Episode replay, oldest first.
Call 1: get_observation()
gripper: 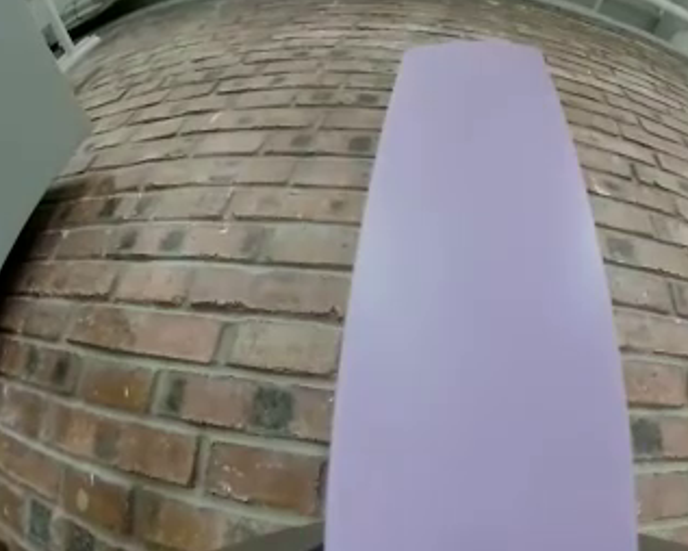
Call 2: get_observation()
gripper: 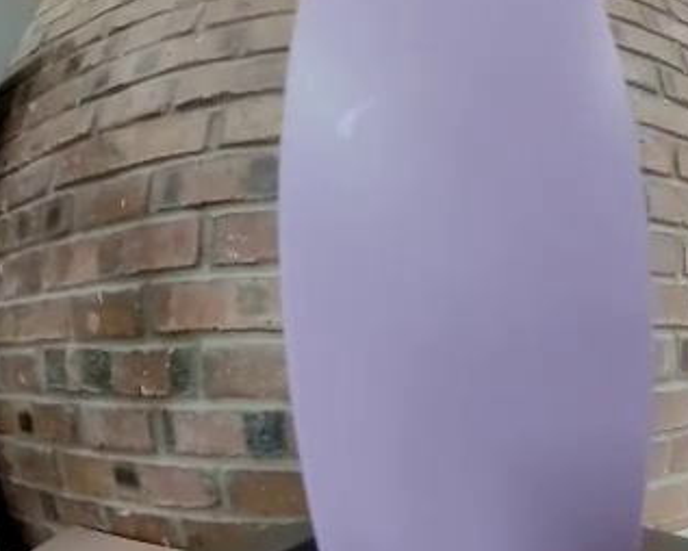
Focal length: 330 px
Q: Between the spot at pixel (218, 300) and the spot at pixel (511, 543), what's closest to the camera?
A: spot at pixel (511, 543)
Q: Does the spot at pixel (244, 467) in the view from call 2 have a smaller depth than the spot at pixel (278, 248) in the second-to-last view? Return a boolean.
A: True
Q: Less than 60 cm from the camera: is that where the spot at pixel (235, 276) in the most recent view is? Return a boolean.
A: True
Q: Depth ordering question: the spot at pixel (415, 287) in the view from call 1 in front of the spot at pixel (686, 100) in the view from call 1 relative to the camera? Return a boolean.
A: True
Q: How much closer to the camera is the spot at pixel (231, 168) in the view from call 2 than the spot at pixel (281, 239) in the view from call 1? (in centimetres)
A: 5.7
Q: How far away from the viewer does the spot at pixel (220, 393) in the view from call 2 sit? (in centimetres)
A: 30.2
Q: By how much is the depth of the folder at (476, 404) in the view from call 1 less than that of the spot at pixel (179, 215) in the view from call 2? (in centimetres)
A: 28.1
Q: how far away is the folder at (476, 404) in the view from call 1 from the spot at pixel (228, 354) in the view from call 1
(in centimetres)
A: 30.6
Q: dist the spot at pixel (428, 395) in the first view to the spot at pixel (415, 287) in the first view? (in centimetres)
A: 2.5
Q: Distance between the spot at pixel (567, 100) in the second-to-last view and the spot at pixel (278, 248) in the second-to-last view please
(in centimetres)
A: 56.2
